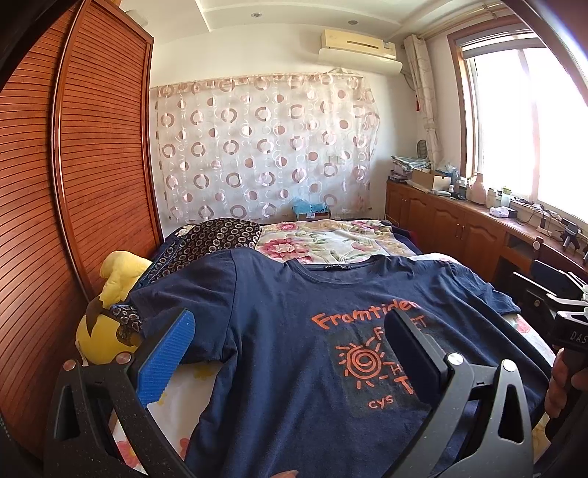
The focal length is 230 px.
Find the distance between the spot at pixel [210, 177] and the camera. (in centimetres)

The spot at pixel [210, 177] lies at roughly 195.7 centimetres from the camera.

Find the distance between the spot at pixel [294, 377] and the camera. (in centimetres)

The spot at pixel [294, 377] lies at roughly 23.7 centimetres from the camera.

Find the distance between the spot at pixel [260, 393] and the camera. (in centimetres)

The spot at pixel [260, 393] lies at roughly 21.0 centimetres from the camera.

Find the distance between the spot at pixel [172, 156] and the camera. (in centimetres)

The spot at pixel [172, 156] lies at roughly 182.4 centimetres from the camera.

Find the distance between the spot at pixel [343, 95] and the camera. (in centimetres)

The spot at pixel [343, 95] lies at roughly 175.6 centimetres from the camera.

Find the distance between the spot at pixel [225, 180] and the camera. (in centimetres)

The spot at pixel [225, 180] lies at roughly 198.3 centimetres from the camera.

